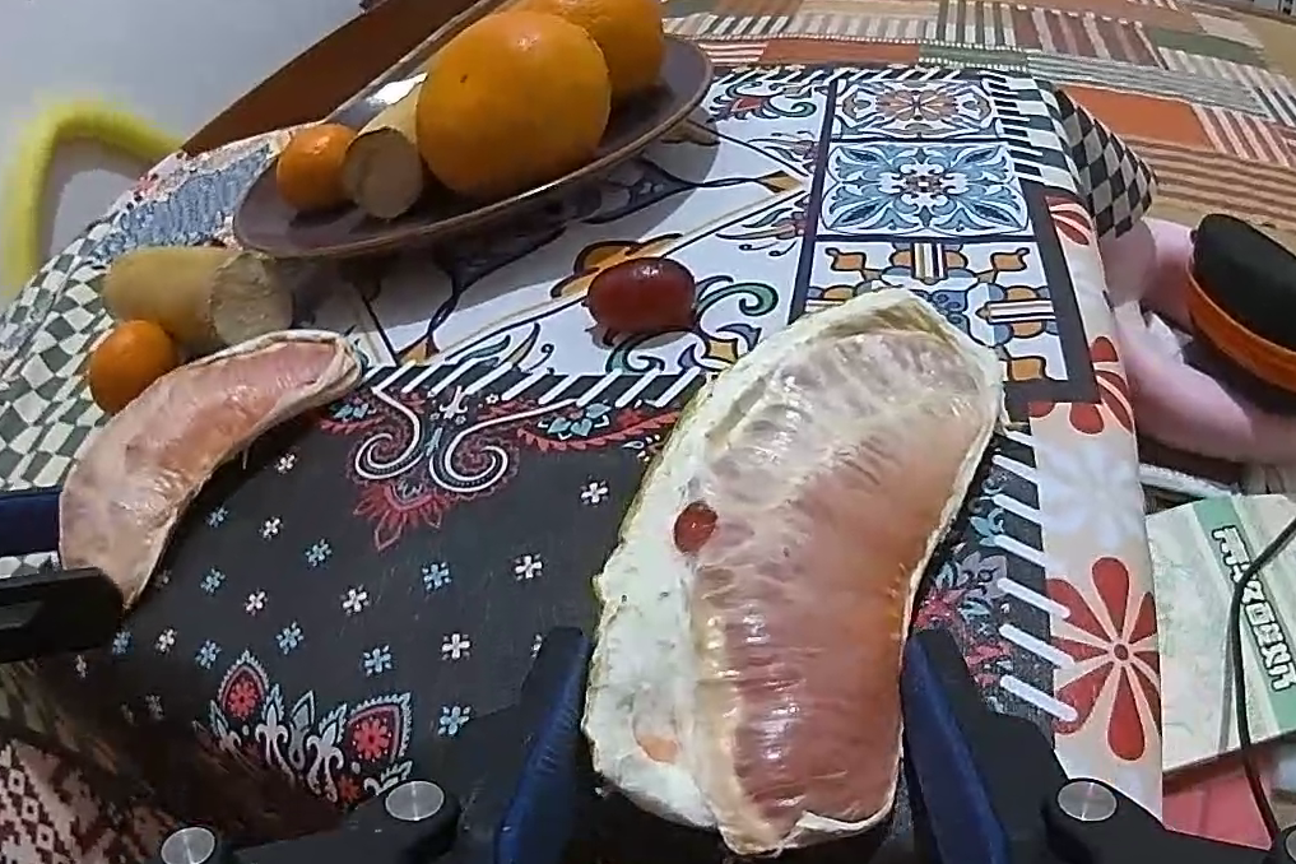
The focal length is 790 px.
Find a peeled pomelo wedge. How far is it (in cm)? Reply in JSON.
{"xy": [790, 515], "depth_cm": 12.8}
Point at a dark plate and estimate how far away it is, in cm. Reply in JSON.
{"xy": [266, 227], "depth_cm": 24.9}
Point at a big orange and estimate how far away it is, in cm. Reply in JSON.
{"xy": [514, 101], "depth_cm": 20.4}
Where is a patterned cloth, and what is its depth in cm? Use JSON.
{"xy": [1173, 72], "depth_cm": 75.1}
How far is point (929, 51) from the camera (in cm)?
79.6
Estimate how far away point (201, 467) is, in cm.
16.6
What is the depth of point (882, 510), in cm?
13.4
